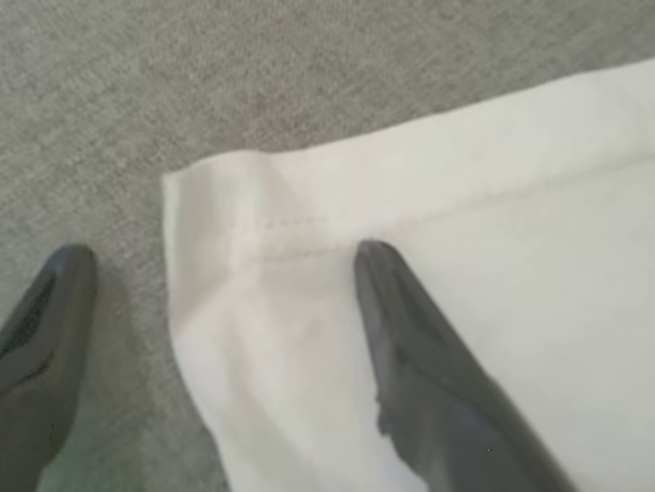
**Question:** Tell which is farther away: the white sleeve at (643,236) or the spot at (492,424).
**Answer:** It's the white sleeve at (643,236).

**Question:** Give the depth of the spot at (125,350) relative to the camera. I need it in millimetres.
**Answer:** Roughly 100 millimetres from the viewpoint.

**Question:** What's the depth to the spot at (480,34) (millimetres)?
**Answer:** I'd estimate 130 millimetres.

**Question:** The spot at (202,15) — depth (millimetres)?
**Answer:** I'd say 124 millimetres.

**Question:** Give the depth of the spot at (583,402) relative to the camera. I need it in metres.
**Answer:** It's roughly 0.111 metres from the lens.

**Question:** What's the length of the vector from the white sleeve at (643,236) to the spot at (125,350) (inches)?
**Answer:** They're about 3.4 inches apart.

